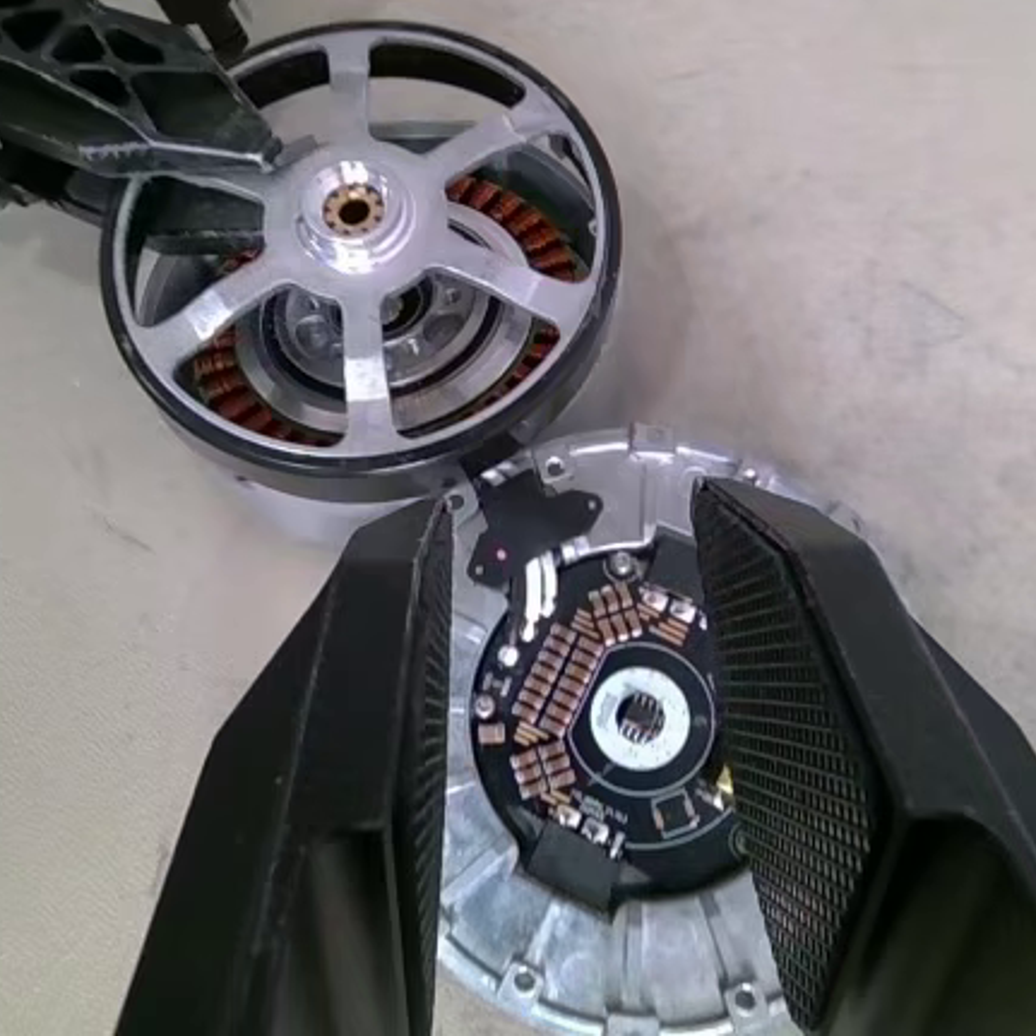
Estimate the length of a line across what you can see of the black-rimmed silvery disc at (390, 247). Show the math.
Actual size ≈ 9.0 cm
Edges: (205, 450), (544, 80)
Size in pixels = √((544 - 205)² + (450 - 80)²) = 502 px
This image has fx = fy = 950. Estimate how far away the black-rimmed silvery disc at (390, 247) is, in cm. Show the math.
Depth = focal length × actual size / size in pixels = 950 × 9.0 / 502 = 17.0 cm
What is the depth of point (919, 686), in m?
0.06
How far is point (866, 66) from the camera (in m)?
0.23
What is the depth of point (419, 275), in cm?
15.9
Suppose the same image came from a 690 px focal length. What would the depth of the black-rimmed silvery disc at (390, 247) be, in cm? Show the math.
Depth = focal length × actual size / size in pixels = 690 × 9.0 / 502 = 12.4 cm
